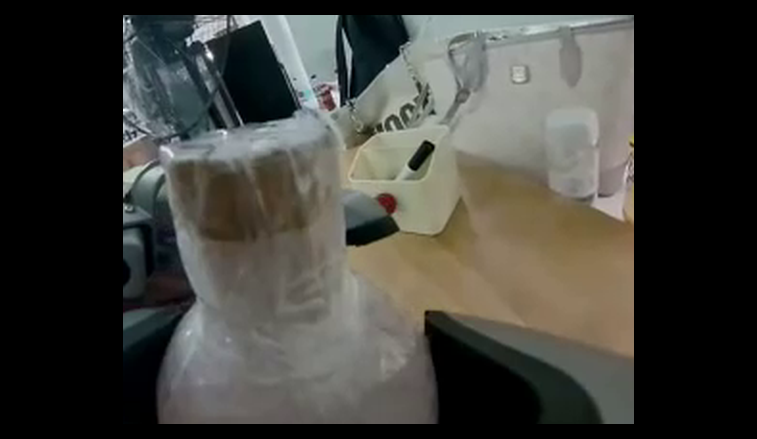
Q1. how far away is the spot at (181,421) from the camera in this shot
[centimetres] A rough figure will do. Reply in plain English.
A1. 6 centimeters or so.

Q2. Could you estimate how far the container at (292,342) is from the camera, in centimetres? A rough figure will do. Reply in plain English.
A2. About 8 centimeters.

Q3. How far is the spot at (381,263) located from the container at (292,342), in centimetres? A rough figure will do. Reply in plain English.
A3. 29 centimeters

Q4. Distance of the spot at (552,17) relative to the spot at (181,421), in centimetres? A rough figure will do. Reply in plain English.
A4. I'd say 67 centimeters.

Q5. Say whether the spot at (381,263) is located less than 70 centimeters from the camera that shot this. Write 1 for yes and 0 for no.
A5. 1

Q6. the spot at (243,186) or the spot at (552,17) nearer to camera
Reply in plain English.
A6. The spot at (243,186) is nearer the lens.

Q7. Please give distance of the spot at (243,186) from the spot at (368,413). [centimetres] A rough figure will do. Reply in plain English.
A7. My estimate is 7 centimeters.

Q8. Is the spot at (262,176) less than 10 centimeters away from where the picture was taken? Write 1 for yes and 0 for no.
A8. 1

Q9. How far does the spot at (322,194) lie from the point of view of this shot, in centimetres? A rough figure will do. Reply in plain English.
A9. That's 7 centimeters.

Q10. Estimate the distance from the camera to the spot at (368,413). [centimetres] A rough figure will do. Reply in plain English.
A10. The camera is 8 centimeters from the spot at (368,413).

